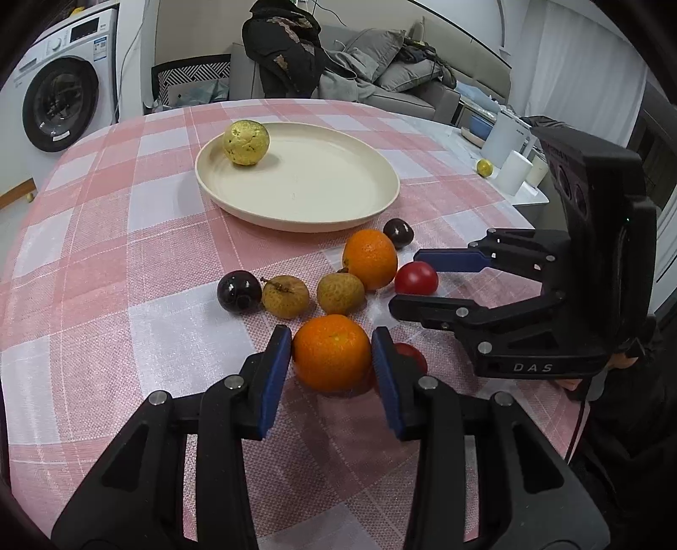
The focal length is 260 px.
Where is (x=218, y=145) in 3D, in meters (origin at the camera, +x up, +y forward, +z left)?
(0.147, 0.273, 0.139)

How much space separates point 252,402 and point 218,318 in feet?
0.359

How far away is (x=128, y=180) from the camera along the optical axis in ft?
0.774

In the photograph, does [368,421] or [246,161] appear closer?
[368,421]

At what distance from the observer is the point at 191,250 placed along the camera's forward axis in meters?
0.197

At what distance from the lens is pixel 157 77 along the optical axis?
1183mm

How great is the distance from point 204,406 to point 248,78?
5.716 feet

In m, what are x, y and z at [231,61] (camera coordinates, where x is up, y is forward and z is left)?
(1.471, 1.334, 0.726)

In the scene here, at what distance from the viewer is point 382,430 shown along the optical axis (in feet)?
0.457

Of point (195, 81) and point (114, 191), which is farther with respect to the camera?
point (195, 81)

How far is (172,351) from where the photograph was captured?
141 millimetres

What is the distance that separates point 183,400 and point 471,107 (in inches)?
72.24

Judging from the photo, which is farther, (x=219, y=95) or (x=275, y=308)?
(x=219, y=95)

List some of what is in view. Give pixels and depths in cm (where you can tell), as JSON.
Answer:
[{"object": "small orange", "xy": [331, 352], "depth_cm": 11.8}, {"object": "round table", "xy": [85, 237]}]

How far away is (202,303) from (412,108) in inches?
74.11

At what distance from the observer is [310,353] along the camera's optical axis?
0.119 metres

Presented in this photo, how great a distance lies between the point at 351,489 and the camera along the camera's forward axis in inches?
4.34

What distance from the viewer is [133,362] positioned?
0.414 feet
